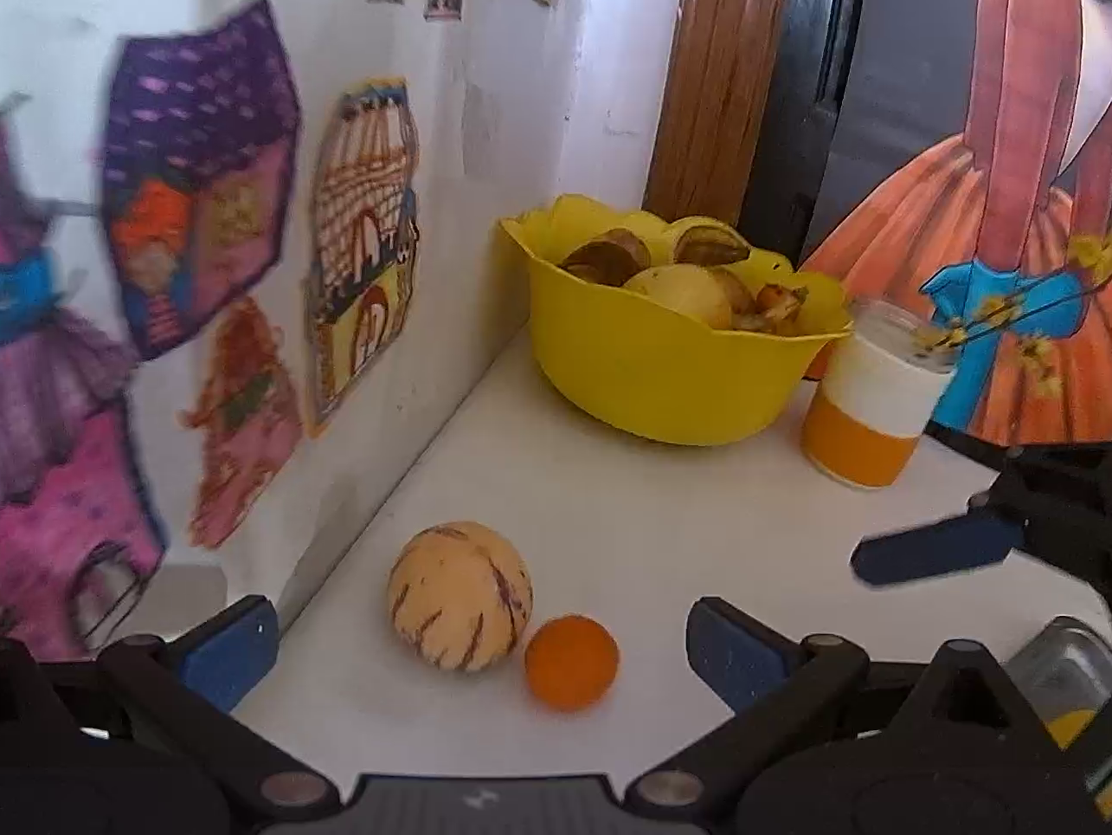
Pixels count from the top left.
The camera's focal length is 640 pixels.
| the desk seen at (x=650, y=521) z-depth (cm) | 31 |
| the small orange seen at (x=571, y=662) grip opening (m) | 0.04 |
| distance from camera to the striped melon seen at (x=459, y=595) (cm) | 20 |
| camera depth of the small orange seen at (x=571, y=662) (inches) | 8 |
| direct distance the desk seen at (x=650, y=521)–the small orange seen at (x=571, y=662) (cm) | 12 |
